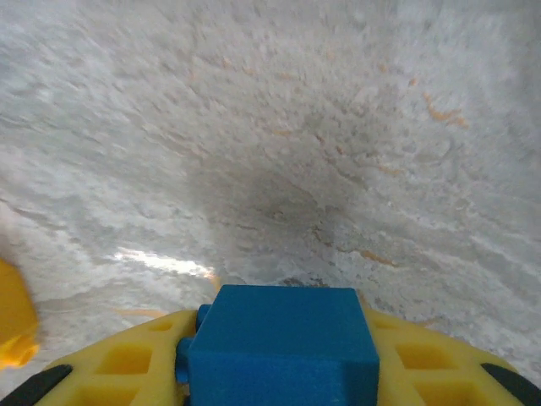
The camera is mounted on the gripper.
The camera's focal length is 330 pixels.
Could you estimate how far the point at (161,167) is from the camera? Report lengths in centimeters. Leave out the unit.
11.0
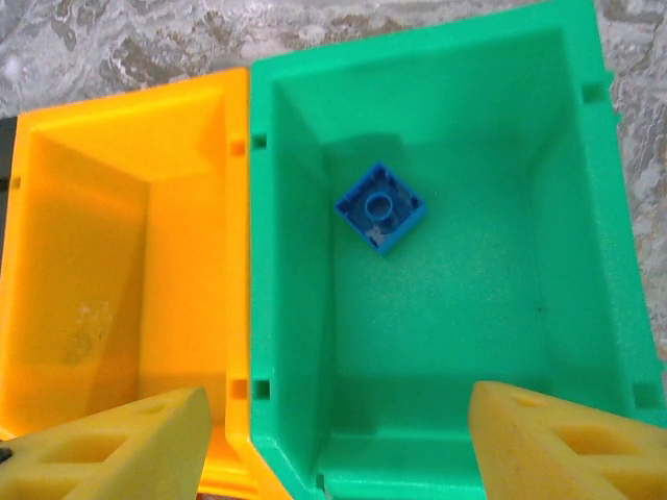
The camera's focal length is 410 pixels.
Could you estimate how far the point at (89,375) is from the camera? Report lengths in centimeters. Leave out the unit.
20.5
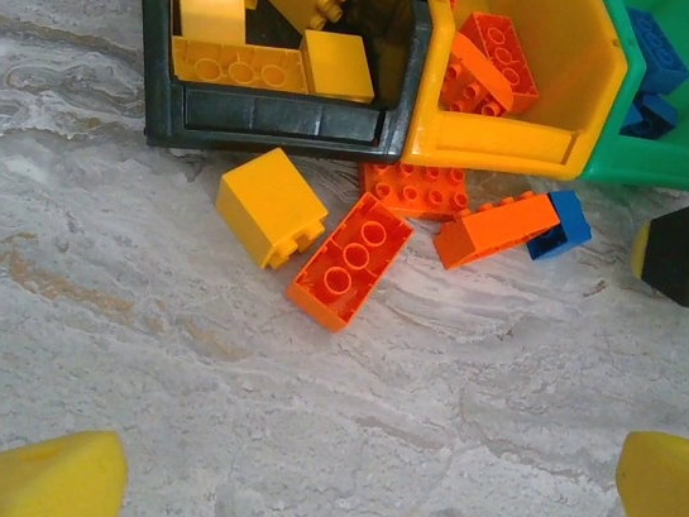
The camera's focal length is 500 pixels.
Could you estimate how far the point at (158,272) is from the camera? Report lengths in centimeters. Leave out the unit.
22.4
